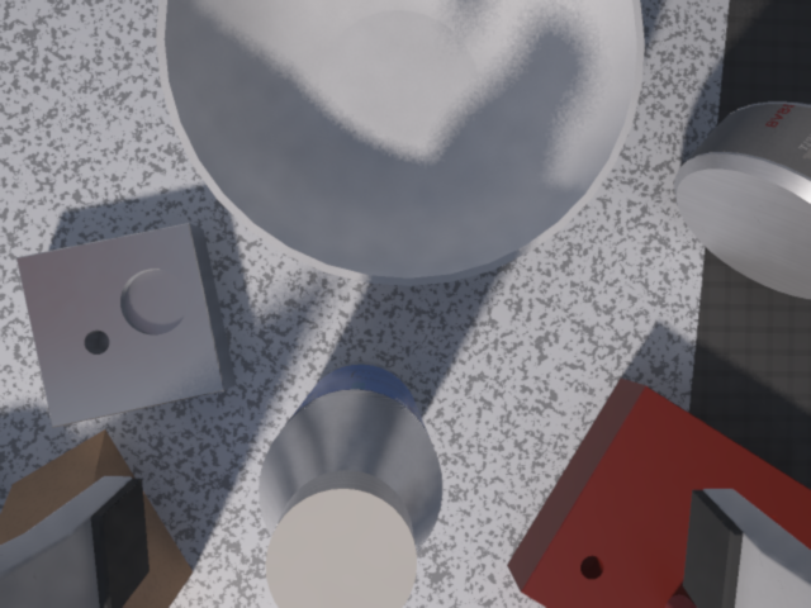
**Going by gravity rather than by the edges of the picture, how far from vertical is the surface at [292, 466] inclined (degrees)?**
approx. 23°

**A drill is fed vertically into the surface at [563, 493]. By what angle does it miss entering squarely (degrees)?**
approx. 90°

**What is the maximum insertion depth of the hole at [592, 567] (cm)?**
approx. 0.9 centimeters

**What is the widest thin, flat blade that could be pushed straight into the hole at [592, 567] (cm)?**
approx. 1.0 centimeters

